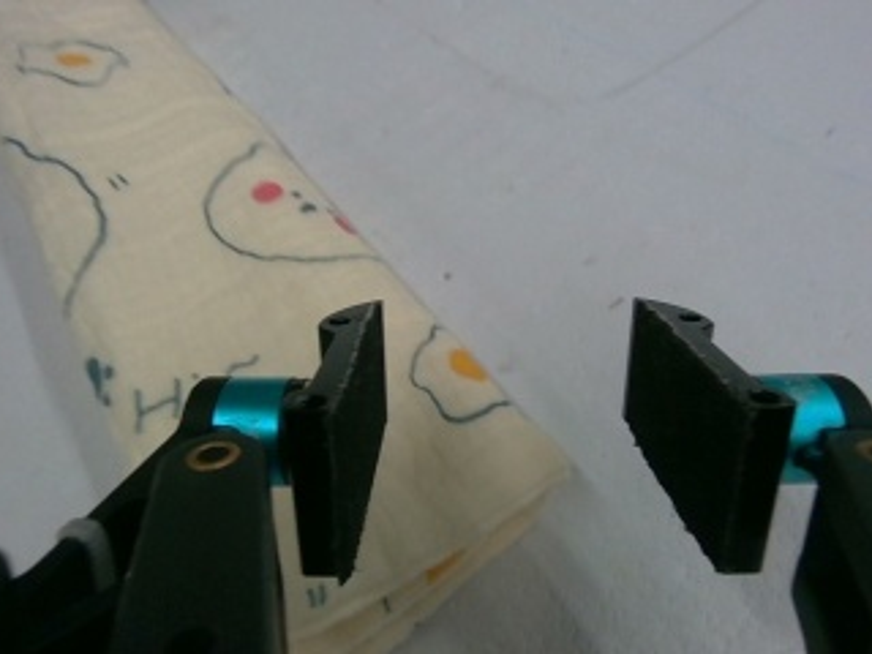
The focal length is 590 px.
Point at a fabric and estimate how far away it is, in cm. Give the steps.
Position in the image: (203, 252)
Edges: (92, 379), (314, 186)
Span in the image = √((314 − 92)² + (379 − 186)²) = 294 px
Physical span ≈ 6.7 cm
Distance from the camera = focal length × physical span ÷ span in the image = 590 × 6.7 ÷ 294 = 13.4 cm
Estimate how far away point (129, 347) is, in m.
0.12
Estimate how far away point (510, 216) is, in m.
0.17
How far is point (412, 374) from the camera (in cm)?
10.3
